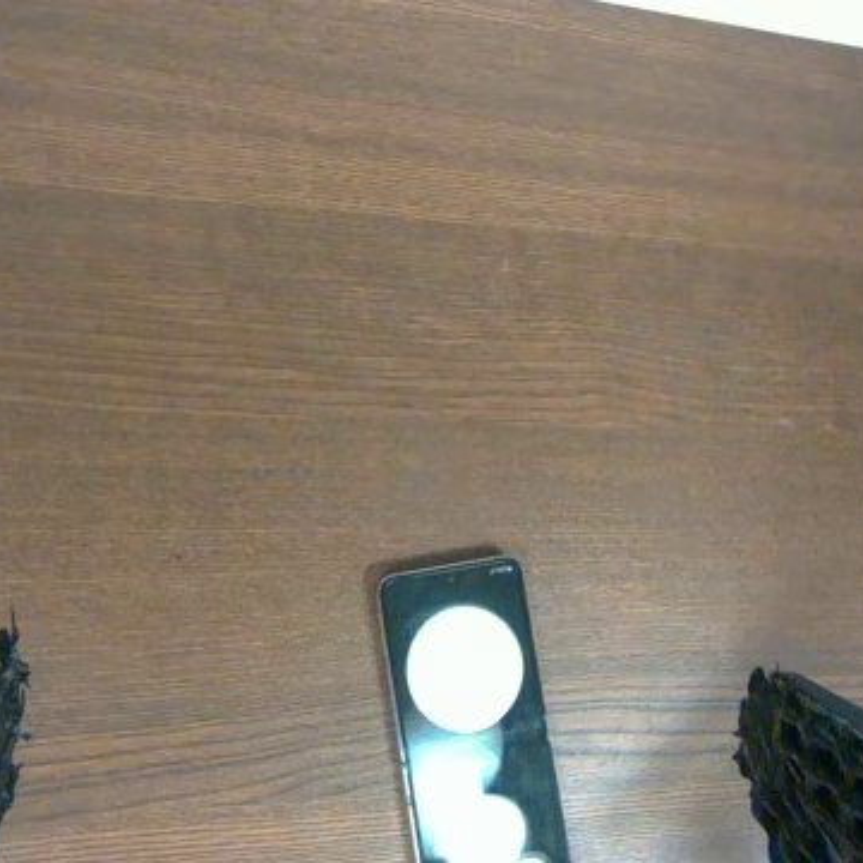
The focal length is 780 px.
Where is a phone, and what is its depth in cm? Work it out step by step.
Location: (478, 763)
Edge pixels: (398, 730), (542, 707)
Size in the image = √((542 − 398)² + (730 − 707)²) = 146 px
Physical size ≈ 7.0 cm
Depth = focal length × physical size ÷ size in the image = 780 × 7.0 ÷ 146 = 37.4 cm
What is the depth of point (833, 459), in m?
0.443
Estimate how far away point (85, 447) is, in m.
0.344
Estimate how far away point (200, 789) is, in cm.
33.1
